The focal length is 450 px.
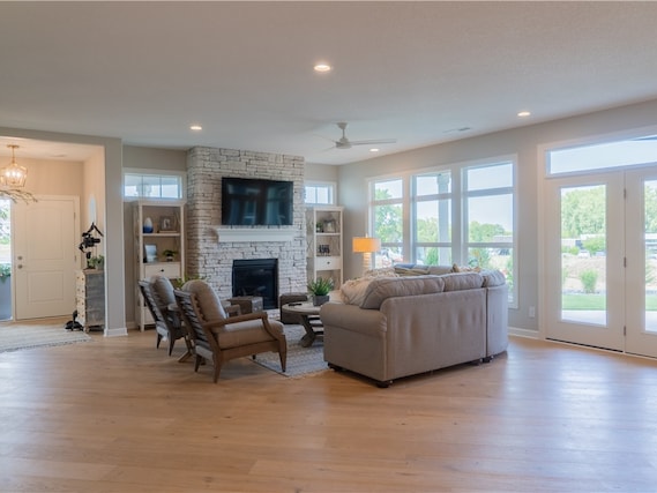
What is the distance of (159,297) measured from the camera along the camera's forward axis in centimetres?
500

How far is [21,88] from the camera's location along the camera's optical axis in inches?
169

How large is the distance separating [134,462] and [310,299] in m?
3.71

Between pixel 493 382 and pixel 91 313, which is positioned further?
pixel 91 313

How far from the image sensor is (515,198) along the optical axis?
20.5 ft

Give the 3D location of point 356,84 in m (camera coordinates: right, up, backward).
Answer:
(0.26, 1.52, -4.28)

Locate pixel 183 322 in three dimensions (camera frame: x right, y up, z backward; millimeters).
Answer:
(-1470, -770, -4607)

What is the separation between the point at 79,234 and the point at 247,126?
4297mm

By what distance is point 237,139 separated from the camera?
676 centimetres

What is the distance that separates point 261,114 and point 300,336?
2897mm

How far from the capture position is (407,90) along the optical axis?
449 cm

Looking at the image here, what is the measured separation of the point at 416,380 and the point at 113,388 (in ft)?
9.09

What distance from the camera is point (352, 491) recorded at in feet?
7.89

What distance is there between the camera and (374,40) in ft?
10.8

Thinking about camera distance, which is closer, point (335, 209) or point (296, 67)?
point (296, 67)

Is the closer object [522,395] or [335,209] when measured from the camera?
[522,395]

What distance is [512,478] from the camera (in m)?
2.51

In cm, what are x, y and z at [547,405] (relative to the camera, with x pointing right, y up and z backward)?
(173, -125, -357)

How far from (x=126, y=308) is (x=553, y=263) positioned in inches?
244

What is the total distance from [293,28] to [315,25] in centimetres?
15

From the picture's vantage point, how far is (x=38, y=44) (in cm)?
333

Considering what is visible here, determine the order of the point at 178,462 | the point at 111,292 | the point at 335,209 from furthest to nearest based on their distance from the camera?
the point at 335,209 → the point at 111,292 → the point at 178,462

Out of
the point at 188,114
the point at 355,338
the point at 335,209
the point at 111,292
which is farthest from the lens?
the point at 335,209
